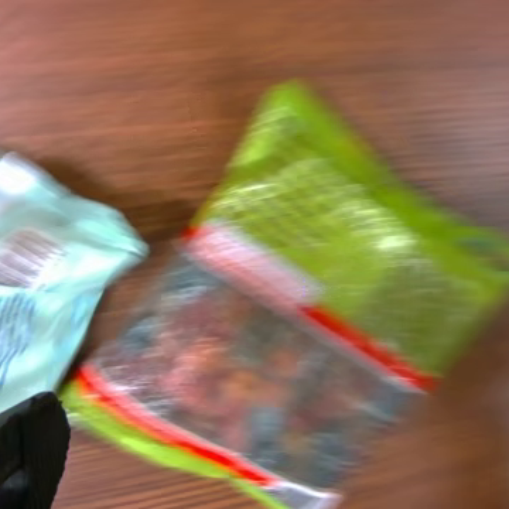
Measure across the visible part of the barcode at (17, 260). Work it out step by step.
Real size ≈ 1.5 cm
Edge pixels: (1, 244), (36, 279)
Size in the image = √((36 - 1)² + (279 - 244)²) = 49 px
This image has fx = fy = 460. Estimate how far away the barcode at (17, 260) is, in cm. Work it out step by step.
Depth = focal length × real size / size in the image = 460 × 1.5 / 49 = 14.1 cm
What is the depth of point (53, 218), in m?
0.147
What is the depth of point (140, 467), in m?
0.208
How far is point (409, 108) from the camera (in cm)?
18.4
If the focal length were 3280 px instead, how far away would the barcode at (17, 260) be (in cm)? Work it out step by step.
Depth = focal length × real size / size in the image = 3280 × 1.5 / 49 = 100.4 cm
